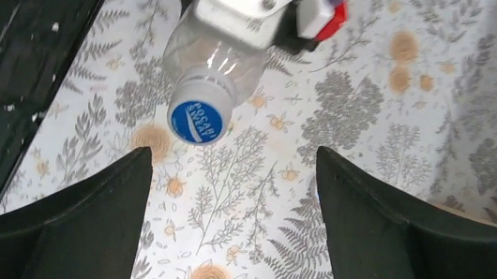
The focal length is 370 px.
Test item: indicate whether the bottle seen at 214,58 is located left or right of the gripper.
Left.
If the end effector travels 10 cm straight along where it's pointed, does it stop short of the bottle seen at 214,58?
No.
